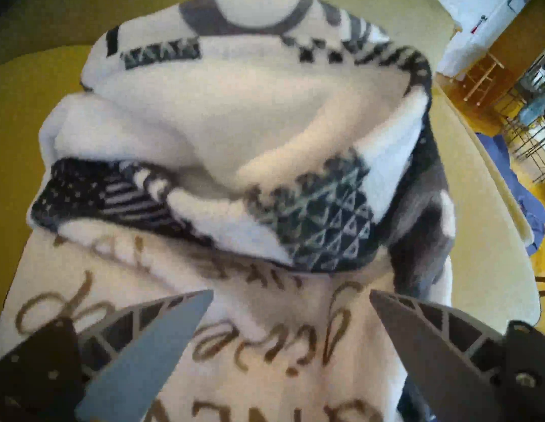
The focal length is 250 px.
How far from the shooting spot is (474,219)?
1.300ft

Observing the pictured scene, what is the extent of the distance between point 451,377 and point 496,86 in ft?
12.87

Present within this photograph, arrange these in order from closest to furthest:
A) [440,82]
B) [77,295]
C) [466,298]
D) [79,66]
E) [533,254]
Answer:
1. [77,295]
2. [466,298]
3. [79,66]
4. [533,254]
5. [440,82]

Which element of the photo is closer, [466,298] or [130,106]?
[130,106]

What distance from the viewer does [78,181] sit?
0.497ft

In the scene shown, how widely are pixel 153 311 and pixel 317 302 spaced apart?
10.0 centimetres

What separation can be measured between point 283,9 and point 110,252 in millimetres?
182

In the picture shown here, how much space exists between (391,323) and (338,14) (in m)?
0.19

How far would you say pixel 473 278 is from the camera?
0.33 meters

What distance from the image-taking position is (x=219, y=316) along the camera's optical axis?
0.462ft

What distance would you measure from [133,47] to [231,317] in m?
0.18

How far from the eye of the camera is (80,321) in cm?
11.0

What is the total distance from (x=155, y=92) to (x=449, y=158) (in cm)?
54.5

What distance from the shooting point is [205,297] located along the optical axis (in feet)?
0.35

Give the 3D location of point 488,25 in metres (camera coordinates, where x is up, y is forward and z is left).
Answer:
(2.221, 2.072, -2.449)

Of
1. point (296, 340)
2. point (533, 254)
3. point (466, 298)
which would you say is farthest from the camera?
point (533, 254)

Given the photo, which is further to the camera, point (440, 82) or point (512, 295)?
point (440, 82)

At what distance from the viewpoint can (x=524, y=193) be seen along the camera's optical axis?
1911 mm

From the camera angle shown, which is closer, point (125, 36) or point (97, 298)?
point (97, 298)

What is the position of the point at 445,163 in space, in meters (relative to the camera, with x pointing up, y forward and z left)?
(0.099, 0.450, -0.347)

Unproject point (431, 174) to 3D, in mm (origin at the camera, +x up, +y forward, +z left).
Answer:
(22, 133, -93)

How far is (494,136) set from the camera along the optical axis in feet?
7.26

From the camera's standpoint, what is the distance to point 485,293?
32.3cm
